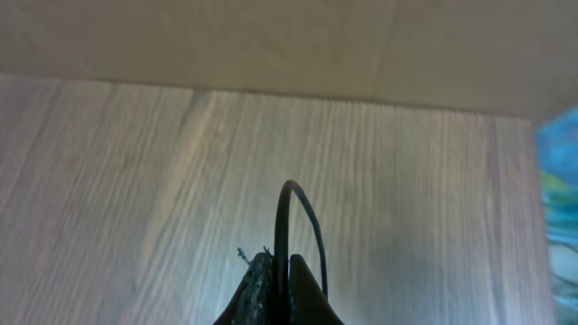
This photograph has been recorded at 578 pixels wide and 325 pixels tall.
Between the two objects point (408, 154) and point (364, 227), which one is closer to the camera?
point (364, 227)

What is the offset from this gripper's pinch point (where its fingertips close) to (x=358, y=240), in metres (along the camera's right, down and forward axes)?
(0.078, 0.050, 0.220)

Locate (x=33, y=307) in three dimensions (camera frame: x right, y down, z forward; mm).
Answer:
(-284, 165, 328)

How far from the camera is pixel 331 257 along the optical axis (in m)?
0.311

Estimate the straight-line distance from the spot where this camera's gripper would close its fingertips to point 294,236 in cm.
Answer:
23.4

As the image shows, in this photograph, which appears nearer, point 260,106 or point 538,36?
point 538,36

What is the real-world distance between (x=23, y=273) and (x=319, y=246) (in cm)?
34.8

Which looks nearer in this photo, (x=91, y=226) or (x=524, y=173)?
(x=524, y=173)

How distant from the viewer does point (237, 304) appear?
6.1 cm

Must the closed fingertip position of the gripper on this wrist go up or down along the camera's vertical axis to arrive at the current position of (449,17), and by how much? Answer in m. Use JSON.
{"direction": "up", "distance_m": 0.153}

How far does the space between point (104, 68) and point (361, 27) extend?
0.338m

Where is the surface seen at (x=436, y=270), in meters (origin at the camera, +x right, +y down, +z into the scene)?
(0.153, 0.111, 0.297)

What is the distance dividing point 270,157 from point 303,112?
0.238 ft

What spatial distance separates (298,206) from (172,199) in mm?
153

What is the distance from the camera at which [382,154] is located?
1.126 feet

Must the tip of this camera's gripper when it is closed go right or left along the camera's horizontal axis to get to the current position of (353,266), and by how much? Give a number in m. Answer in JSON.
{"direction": "right", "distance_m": 0.070}

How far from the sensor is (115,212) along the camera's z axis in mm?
355

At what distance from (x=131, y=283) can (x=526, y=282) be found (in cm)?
41.0

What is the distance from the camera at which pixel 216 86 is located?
0.391 m

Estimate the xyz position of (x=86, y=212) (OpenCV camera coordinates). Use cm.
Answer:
(-24.8, 6.4, 35.9)

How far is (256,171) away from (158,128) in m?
0.149

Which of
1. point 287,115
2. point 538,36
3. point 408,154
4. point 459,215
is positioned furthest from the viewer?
point 287,115

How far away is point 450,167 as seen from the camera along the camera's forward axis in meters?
0.330

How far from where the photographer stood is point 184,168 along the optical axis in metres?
0.365

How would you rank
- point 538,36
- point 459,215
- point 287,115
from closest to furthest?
1. point 538,36
2. point 459,215
3. point 287,115

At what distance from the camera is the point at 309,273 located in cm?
7.8

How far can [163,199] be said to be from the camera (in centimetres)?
35.3
